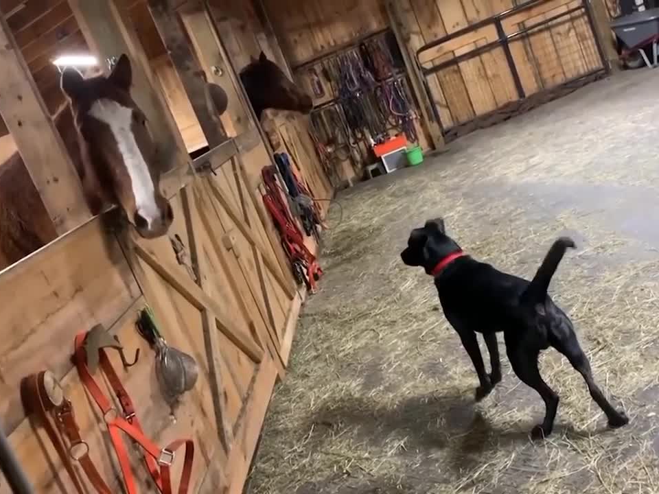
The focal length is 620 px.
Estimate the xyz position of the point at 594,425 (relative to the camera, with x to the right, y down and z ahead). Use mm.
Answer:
(876, 590, 2054)

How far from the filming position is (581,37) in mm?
8903

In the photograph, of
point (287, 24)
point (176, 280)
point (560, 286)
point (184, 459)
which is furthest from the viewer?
point (287, 24)

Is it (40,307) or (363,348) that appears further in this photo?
(363,348)

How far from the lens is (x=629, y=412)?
2.04 metres

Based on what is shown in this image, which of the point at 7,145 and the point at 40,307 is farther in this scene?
the point at 7,145

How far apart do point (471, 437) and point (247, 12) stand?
690 centimetres

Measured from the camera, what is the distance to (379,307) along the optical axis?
3.82m

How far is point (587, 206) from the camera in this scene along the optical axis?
401cm

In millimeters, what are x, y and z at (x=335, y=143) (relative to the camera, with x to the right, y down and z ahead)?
(82, -1478, 8820)

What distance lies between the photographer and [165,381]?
2128 millimetres

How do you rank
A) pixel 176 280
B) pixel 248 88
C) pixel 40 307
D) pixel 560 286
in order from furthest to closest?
1. pixel 248 88
2. pixel 560 286
3. pixel 176 280
4. pixel 40 307

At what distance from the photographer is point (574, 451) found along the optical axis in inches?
77.3

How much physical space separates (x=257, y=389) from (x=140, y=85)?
62.6 inches

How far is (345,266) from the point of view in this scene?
4.90 meters

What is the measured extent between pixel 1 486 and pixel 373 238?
422 cm

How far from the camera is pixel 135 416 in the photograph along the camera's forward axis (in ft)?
6.09

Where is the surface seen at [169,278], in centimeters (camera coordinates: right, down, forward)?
(-65, 13, 254)

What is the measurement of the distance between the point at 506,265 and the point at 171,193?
1.93 m

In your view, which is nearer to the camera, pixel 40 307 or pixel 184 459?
pixel 40 307

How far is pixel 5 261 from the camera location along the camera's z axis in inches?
98.6

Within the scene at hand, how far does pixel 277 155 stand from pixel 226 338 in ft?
10.3

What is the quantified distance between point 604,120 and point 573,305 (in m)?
3.99
